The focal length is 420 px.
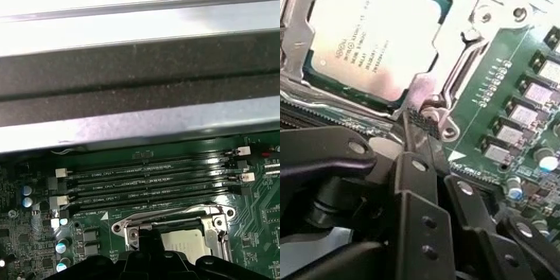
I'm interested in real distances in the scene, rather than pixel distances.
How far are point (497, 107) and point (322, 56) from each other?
0.075m

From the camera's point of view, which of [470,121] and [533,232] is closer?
[533,232]

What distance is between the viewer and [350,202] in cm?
11.1

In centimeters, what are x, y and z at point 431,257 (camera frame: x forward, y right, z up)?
(8.5, 0.2, -2.4)

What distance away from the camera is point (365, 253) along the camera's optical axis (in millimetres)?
85

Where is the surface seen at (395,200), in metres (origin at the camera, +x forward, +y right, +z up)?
(0.100, -0.006, -0.015)

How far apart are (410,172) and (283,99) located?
0.087 m

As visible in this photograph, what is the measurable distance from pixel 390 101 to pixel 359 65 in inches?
0.79

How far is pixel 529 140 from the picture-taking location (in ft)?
0.627

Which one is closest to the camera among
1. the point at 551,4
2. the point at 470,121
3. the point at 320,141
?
the point at 320,141

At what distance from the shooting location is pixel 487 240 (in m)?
0.101

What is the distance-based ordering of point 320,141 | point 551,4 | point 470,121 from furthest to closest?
point 470,121 > point 551,4 > point 320,141

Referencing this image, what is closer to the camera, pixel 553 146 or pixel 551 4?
pixel 551 4

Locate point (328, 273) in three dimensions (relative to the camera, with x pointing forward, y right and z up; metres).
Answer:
(0.075, -0.017, -0.025)

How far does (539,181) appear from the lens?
0.204 m

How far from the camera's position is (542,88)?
0.562 feet

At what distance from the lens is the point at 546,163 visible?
0.189 meters

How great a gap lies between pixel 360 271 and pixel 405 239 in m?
0.011

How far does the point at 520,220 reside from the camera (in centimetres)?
13.0

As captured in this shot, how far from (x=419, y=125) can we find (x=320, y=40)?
5.0 cm

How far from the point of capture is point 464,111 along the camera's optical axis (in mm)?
184

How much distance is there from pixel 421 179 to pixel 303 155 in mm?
35

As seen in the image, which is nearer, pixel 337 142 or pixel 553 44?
pixel 337 142
